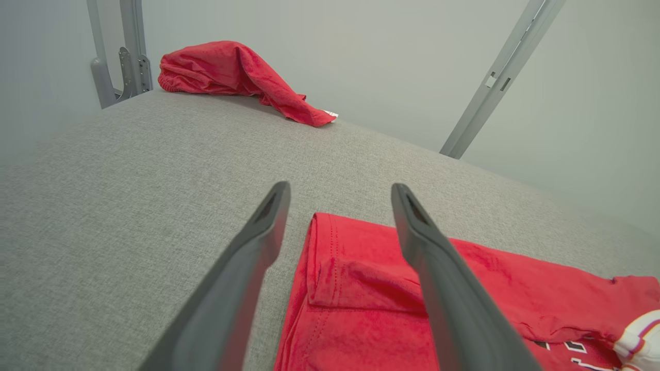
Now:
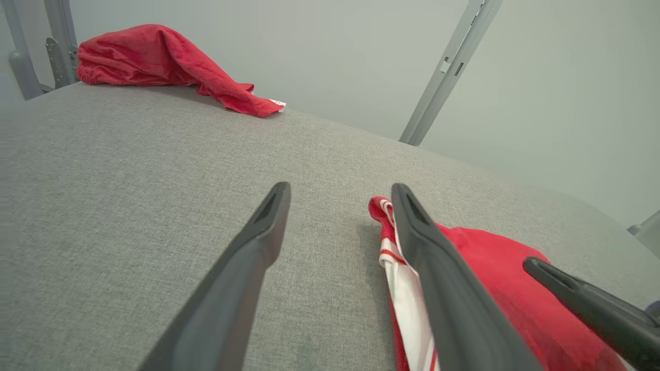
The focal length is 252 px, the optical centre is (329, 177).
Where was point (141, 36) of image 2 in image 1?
[220, 51]
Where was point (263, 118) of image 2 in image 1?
[318, 128]
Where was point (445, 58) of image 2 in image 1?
[492, 73]
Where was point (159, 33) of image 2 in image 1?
[235, 49]
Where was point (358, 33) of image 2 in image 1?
[404, 48]
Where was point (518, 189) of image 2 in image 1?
[568, 210]
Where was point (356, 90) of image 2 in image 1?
[398, 102]
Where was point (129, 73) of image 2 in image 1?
[204, 83]
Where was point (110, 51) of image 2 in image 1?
[190, 63]
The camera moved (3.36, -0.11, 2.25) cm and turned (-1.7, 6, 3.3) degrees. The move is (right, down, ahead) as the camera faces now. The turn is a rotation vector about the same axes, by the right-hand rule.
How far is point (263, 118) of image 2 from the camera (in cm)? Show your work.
In image 1: (318, 128)
Lens distortion: small
With the camera's turn undone = (318, 128) rotated by (1.7, -6, -3.3) degrees = (288, 121)
Disparity in x = 288 - 263 = 25 px
Pixels from centre = 288 - 329 = -41 px
Depth = (focal length × move right - pixels from centre × move ahead) / disparity = (252 × 3.36 - (-41) × 2.25) / 25 = (846.72 - (-92.25)) / 25 = 938.97 / 25 = 37.6 cm
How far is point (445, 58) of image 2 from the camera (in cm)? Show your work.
In image 1: (492, 73)
Lens distortion: small
With the camera's turn undone = (492, 73) rotated by (1.7, -6, -3.3) degrees = (453, 62)
Disparity in x = 453 - 445 = 8 px, too small to triangulate
Depth ≈ 64.7 cm
